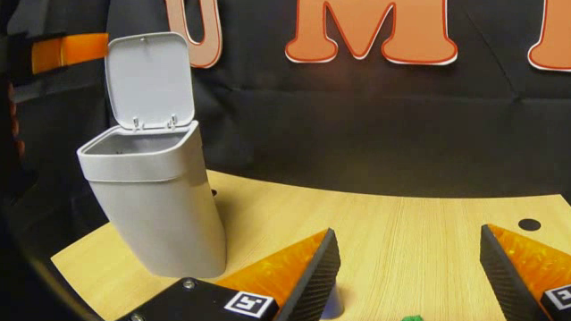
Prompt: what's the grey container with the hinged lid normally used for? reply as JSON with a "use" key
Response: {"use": "holding trash or other waste"}

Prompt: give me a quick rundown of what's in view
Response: A light wood tabletop with a small grey bin on the left, its lid standing open. Orange and black gripper fingers with square printed markers come in from the bottom, with small bits of something blue and something green partly visible near the lower edge. Behind the table is a dark backdrop with large orange letters, cut off by the top of the frame.

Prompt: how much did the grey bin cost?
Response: Can't tell its price from the photo.

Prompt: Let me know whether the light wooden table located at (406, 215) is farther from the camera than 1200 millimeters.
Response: nope

